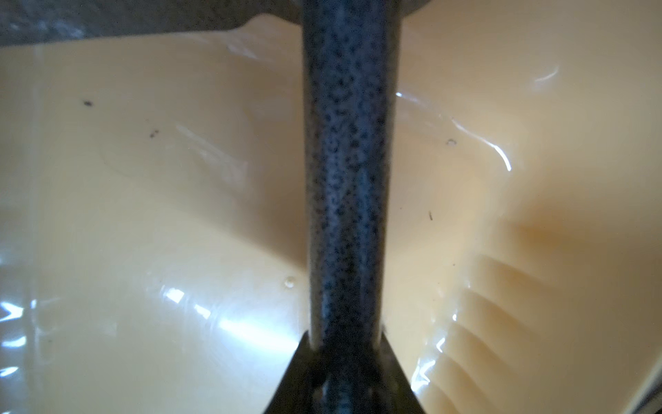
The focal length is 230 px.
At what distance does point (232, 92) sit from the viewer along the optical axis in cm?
8.3

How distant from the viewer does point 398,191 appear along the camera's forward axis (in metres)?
0.11

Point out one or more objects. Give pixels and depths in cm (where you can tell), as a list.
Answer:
- shaft (347, 172)
- yellow floor (150, 215): 8.8 cm

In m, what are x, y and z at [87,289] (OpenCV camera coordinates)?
(-0.098, 0.029, 0.090)

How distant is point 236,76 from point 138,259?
7.6 centimetres

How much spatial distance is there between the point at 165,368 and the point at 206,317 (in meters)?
0.03

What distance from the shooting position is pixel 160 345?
0.10 meters

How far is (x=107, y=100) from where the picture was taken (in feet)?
0.25

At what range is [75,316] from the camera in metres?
0.09

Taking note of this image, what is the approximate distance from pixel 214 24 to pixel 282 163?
0.05 m

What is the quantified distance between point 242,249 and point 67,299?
66mm

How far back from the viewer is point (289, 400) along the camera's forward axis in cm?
6.1

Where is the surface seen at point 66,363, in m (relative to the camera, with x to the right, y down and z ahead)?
(-0.113, 0.060, 0.096)

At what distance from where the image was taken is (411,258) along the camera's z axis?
0.398ft

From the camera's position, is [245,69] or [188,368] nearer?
[245,69]

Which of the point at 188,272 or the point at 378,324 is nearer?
the point at 378,324

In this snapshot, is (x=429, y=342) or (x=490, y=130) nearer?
(x=490, y=130)

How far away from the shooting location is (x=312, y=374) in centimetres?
7.4
